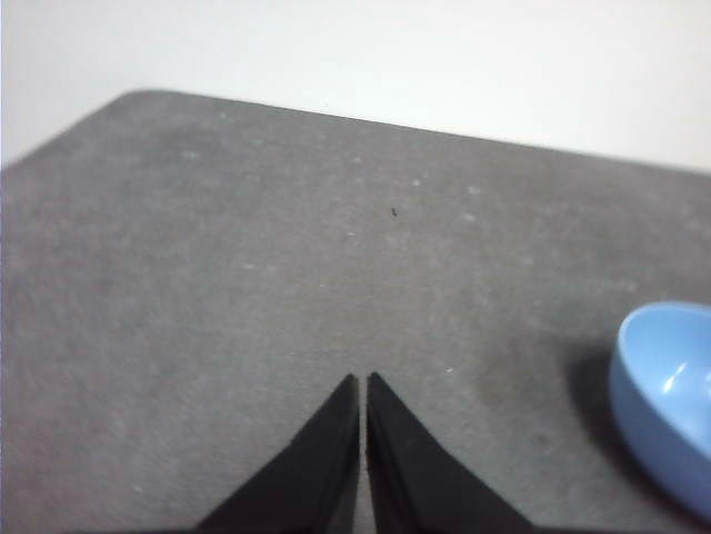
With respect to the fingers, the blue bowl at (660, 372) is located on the right.
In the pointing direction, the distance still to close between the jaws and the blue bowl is 6 inches.
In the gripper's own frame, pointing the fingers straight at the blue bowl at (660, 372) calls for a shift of 7 inches right and 4 inches down.
